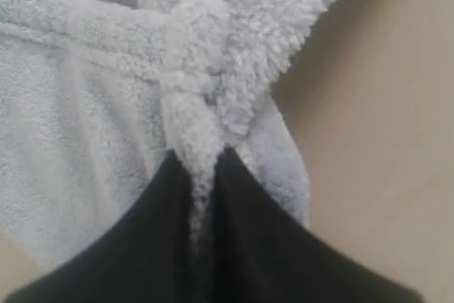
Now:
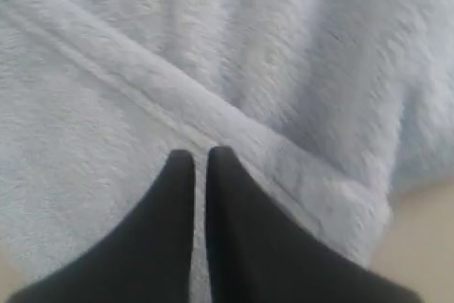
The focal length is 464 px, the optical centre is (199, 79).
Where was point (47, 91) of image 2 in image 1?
[0, 74]
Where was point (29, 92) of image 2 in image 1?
out of view
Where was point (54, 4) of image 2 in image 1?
out of view
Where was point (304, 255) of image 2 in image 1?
on the gripper
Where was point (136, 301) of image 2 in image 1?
on the gripper
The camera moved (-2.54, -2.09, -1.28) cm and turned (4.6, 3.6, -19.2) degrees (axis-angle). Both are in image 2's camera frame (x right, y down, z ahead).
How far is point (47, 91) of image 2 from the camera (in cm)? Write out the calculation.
Match in image 1: (0, 74)
Lens distortion: small
With the camera's turn undone = (0, 74) rotated by (-4.6, -3.6, 19.2) degrees = (-27, 39)
Parallax in x = -27 - 47 = -74 px
Pixels from centre = -27 - 199 = -226 px
Depth = (focal length × move right - pixels from centre × move ahead) / parallax = (464 × (-2.54) - (-226) × (-1.28)) / (-74) = (-1178.56 - 289.28) / (-74) = -1467.84 / (-74) = 19.8 cm
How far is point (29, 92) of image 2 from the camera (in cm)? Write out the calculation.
Match in image 1: out of view, so can't triangulate
Depth ≈ 20.2 cm
